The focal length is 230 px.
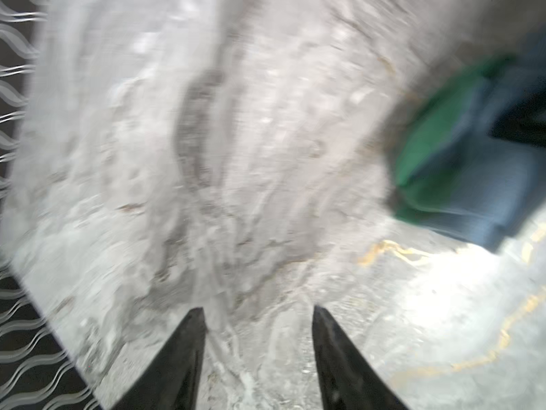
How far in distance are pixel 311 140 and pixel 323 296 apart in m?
0.129

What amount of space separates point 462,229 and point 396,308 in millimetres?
86

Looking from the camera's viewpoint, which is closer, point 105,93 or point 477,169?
point 477,169

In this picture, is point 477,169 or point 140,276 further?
point 140,276

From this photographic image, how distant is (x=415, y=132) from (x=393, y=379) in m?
0.181

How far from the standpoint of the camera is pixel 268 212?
221mm

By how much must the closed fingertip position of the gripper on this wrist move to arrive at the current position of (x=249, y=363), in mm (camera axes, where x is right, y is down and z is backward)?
(-19, 107, -150)

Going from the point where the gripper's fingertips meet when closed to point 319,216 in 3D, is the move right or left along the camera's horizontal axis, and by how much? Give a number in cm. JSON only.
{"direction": "right", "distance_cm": 4.7}

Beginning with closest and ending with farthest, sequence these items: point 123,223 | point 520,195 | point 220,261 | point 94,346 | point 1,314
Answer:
1. point 520,195
2. point 220,261
3. point 123,223
4. point 94,346
5. point 1,314

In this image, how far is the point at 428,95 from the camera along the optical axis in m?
0.168

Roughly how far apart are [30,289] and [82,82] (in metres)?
0.367

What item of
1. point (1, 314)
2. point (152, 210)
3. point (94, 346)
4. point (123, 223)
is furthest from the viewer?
point (1, 314)

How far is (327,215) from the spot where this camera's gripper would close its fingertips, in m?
0.124

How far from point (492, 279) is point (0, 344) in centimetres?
68.5

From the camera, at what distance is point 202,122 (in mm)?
236

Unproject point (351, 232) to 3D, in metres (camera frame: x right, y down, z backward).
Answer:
(0.065, 0.021, -0.197)

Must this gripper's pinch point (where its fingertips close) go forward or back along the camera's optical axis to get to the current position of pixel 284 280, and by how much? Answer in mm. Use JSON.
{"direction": "forward", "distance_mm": 126}

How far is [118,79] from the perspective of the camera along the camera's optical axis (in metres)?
0.273

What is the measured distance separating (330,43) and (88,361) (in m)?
0.517

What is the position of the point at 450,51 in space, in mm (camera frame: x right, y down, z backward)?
(122, -99, -161)

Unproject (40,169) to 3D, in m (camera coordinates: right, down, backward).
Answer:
(-0.385, -0.054, -0.354)

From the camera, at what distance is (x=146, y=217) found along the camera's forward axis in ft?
0.915

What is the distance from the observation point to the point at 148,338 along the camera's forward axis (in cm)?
29.9

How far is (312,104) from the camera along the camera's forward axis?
19.6cm

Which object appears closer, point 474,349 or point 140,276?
point 474,349

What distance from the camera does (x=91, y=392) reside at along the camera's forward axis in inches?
15.70

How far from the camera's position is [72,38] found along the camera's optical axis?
297 millimetres
